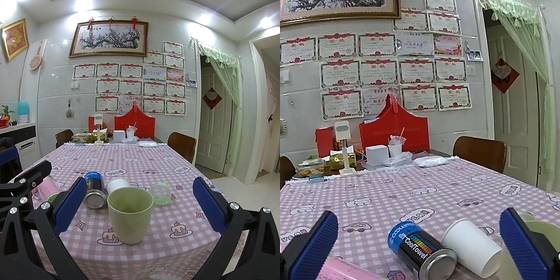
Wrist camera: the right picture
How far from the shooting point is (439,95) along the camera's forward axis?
1.604m

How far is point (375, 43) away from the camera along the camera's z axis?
55.40 inches

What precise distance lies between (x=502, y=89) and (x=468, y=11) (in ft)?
3.645

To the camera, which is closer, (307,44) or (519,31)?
(307,44)

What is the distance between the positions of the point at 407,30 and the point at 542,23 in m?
1.580

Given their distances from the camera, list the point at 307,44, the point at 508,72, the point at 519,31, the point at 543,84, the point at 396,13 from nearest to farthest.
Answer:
the point at 307,44 → the point at 396,13 → the point at 519,31 → the point at 543,84 → the point at 508,72

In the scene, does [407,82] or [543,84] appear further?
[543,84]

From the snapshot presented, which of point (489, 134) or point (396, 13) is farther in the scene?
point (489, 134)

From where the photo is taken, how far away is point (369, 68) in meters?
1.414

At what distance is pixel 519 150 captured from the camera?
2397mm

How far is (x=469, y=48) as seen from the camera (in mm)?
1654

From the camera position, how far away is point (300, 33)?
3.995ft

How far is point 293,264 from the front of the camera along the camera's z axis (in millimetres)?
65

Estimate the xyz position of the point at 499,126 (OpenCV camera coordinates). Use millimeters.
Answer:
(961, -175, 2545)

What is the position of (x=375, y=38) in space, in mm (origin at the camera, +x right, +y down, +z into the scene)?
(-310, -713, 1403)

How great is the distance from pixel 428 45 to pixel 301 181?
4.151 feet

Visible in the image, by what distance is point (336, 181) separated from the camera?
0.821 metres

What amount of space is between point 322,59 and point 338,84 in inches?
8.46

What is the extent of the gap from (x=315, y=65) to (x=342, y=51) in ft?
0.671

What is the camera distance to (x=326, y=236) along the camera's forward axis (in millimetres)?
93

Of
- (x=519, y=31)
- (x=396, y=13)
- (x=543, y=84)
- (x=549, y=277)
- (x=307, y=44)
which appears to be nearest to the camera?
(x=549, y=277)

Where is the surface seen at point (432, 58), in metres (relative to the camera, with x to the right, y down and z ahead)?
(0.093, -0.610, 1.557)

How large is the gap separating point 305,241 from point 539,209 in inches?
21.05
